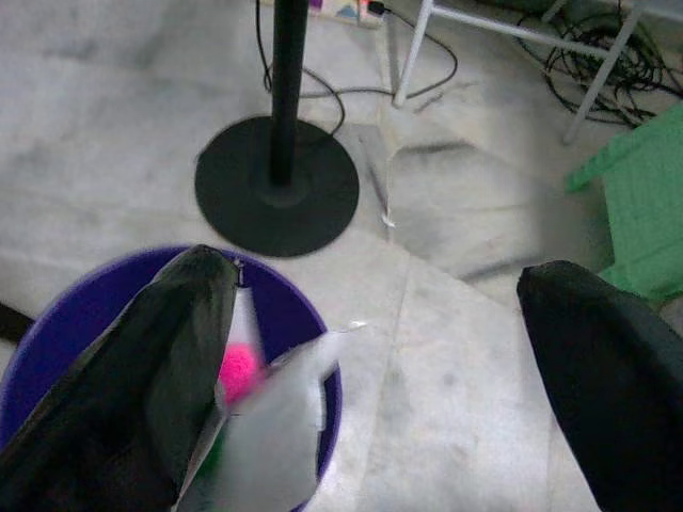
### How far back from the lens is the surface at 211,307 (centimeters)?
8.2 cm

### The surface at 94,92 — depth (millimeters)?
795 mm

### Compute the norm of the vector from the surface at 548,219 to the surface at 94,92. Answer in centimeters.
90.9 cm

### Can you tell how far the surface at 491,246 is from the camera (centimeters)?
83.2 cm

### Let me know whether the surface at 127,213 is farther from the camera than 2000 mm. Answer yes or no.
No

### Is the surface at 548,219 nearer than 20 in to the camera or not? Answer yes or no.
No

